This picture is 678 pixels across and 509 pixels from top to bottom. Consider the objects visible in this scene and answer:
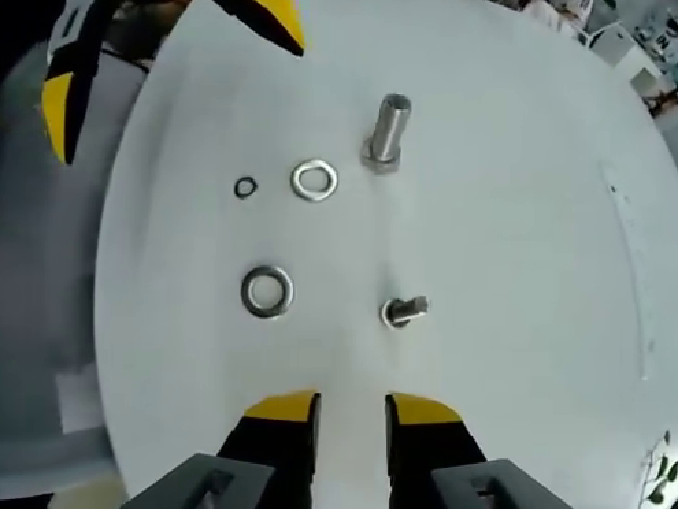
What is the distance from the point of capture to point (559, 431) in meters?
0.167

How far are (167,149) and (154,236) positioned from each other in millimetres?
83

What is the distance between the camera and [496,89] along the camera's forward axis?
26.7 cm

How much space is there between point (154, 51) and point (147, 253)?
29.9 cm

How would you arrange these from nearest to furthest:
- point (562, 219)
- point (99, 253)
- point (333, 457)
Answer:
1. point (333, 457)
2. point (99, 253)
3. point (562, 219)

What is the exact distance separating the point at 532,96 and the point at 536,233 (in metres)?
0.211

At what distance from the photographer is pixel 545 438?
165mm

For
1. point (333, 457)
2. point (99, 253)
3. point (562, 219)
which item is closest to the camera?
point (333, 457)

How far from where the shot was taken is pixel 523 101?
0.268 metres

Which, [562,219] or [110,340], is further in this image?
[562,219]

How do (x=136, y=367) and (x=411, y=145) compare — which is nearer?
(x=136, y=367)

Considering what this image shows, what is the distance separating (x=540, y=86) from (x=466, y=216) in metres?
0.289

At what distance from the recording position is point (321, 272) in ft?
0.636

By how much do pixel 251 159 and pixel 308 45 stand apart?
0.556 ft

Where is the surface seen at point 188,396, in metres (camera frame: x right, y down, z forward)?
(-0.105, 0.096, 0.164)

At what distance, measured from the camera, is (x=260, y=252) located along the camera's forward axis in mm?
195

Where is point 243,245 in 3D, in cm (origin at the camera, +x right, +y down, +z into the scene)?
(-6.7, -0.7, 19.6)

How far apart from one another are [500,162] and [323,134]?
6.45 inches

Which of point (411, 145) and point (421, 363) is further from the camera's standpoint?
point (411, 145)

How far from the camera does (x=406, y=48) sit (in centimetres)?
27.4

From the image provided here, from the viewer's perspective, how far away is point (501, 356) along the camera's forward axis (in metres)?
0.185

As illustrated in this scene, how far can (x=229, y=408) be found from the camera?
16.4 cm

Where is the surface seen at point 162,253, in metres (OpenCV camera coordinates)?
(-0.133, -0.002, 0.190)
